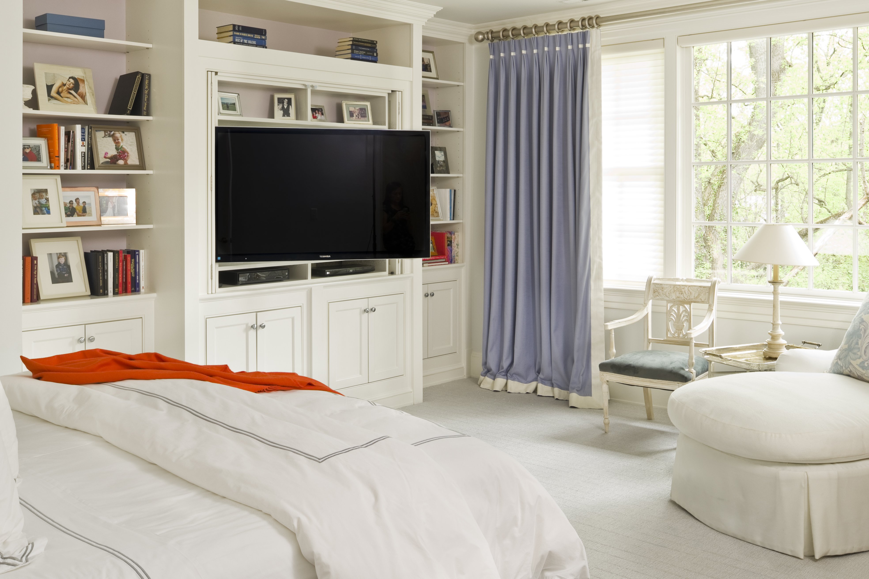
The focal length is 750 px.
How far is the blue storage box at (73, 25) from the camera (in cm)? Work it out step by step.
Endpoints: (34, 21), (104, 29)
Physical size ≈ 32.5 cm
Apparent size = sqrt((104 - 34)^2 + (29 - 21)^2) = 70 px
Distance from the camera = focal length * physical size / apparent size = 750 * 32.5 / 70 = 348.2 cm
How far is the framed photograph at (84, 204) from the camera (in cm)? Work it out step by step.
Endpoints: (63, 204), (99, 204)
Physical size ≈ 17.4 cm
Apparent size = 99 - 63 = 36 px
Distance from the camera = focal length * physical size / apparent size = 750 * 17.4 / 36 = 362.5 cm
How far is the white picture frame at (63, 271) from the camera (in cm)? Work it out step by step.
Endpoints: (54, 238), (64, 297)
Physical size ≈ 28.5 cm
Apparent size = sqrt((64 - 54)^2 + (297 - 238)^2) = 60 px
Distance from the camera = focal length * physical size / apparent size = 750 * 28.5 / 60 = 356.2 cm
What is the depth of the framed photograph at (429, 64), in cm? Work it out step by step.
Endpoints: (430, 51), (430, 78)
Physical size ≈ 18.7 cm
Apparent size = 78 - 51 = 27 px
Distance from the camera = focal length * physical size / apparent size = 750 * 18.7 / 27 = 519.4 cm
